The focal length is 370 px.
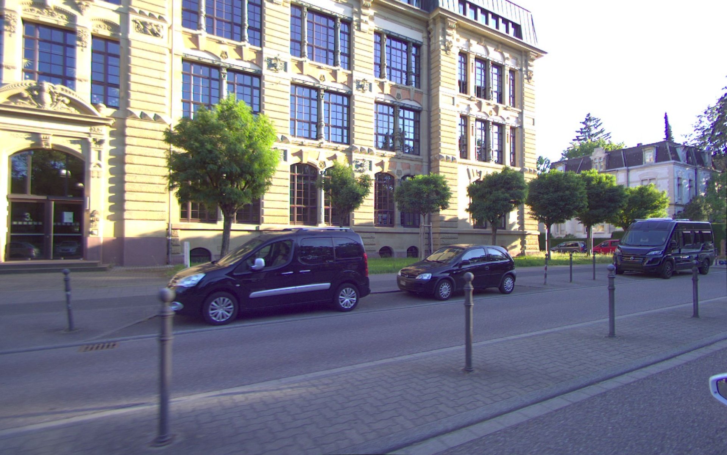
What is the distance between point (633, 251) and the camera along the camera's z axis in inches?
641

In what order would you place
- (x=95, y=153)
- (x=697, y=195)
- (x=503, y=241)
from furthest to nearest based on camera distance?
(x=697, y=195), (x=503, y=241), (x=95, y=153)

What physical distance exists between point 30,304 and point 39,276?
17.8ft

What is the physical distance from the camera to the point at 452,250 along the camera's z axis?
12.1 metres

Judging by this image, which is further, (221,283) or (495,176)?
(495,176)

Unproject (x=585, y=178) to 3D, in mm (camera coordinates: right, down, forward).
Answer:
(15241, -3432, 25924)

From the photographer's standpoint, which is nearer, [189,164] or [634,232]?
[189,164]

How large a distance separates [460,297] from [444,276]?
730 mm

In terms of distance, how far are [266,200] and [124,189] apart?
6.56 metres

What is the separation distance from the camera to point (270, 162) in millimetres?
14641

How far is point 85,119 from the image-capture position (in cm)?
1619

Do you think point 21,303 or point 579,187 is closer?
point 21,303

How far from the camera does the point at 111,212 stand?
16728mm

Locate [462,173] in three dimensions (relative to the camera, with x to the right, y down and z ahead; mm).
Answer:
(7043, -3999, 27136)

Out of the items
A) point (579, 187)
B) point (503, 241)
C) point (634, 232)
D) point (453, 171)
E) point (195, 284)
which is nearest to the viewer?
point (195, 284)

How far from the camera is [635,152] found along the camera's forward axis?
155ft

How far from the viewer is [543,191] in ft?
77.5

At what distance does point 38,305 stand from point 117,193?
34.0 feet

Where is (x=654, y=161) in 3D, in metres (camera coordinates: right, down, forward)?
(34.73, -7.96, 44.87)

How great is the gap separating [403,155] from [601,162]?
124 feet

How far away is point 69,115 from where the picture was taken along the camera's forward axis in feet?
52.1

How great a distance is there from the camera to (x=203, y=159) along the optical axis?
498 inches

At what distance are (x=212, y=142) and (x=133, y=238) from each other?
7676 mm
